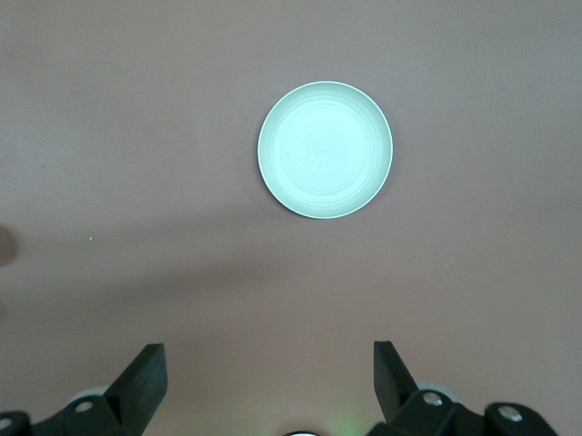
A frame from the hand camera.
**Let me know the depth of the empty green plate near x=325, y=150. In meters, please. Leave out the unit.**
0.596

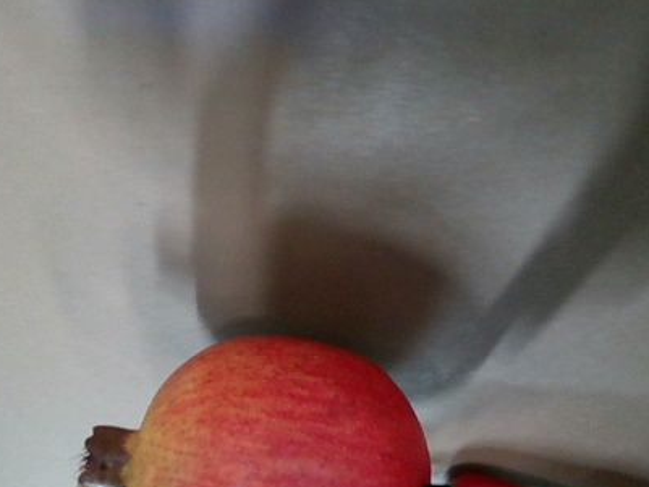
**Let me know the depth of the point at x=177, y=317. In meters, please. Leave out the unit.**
0.183

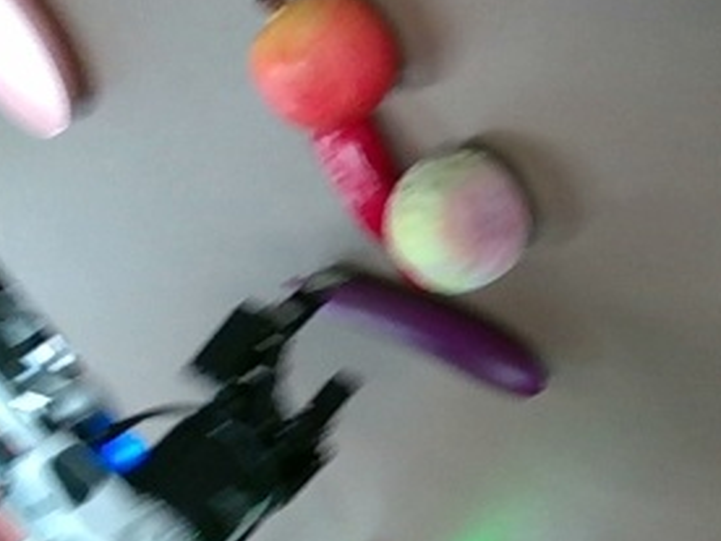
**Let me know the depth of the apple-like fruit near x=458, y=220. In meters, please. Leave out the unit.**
0.538

